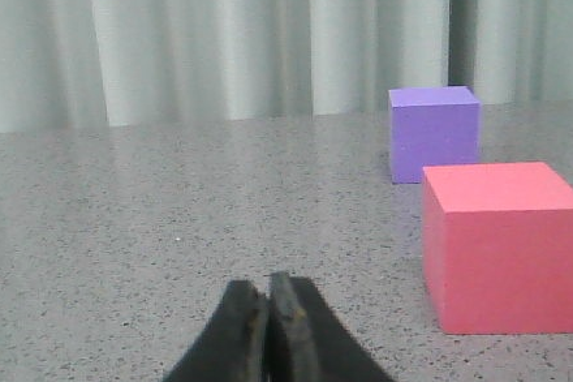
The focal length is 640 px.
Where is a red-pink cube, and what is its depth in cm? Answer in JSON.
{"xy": [504, 224], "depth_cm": 27.1}
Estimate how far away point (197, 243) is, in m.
0.404
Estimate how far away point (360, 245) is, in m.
0.384
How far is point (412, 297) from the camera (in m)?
0.323
